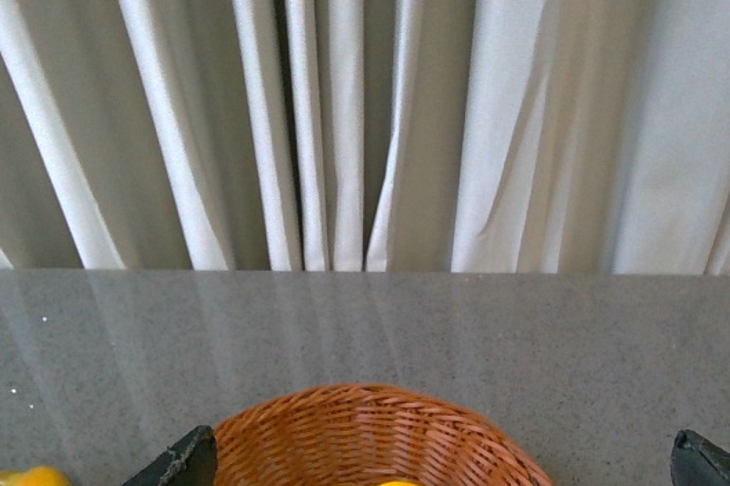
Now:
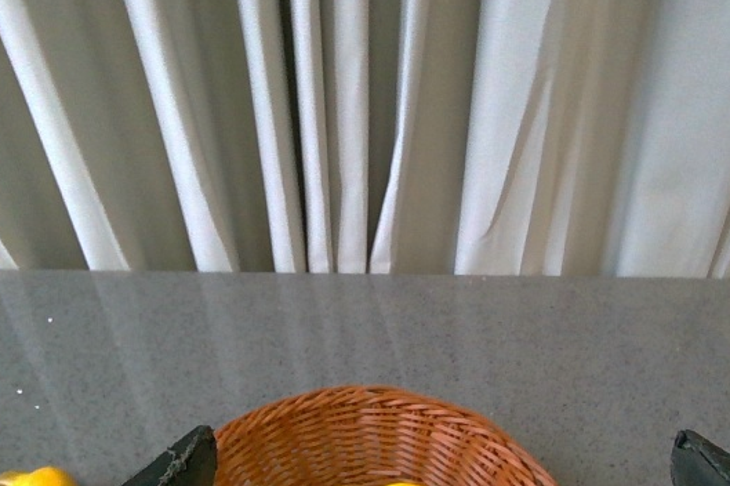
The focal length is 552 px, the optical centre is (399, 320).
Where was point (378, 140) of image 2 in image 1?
[374, 137]
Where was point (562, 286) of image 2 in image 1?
[559, 283]
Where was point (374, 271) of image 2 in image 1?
[370, 269]
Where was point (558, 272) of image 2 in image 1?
[554, 270]
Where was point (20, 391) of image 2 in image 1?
[14, 390]
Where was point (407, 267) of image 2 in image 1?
[403, 264]
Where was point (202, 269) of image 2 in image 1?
[197, 268]
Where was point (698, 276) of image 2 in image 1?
[695, 273]
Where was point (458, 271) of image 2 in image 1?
[455, 268]
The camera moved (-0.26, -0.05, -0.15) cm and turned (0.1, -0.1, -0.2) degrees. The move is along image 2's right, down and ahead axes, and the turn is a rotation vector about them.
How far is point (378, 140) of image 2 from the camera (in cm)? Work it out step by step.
Match in image 1: (374, 137)
Lens distortion: small
Without the rotation = (374, 137) rotated by (-0.1, 0.1, 0.2) degrees = (376, 138)
Disparity in x = 376 - 378 = -2 px, too small to triangulate
Estimated depth ≈ 55.9 cm
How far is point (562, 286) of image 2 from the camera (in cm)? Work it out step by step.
Match in image 1: (559, 283)
Lens distortion: small
Without the rotation = (559, 283) rotated by (-0.1, 0.1, 0.2) degrees = (560, 285)
Disparity in x = 560 - 562 = -2 px, too small to triangulate
Estimated depth ≈ 60.5 cm
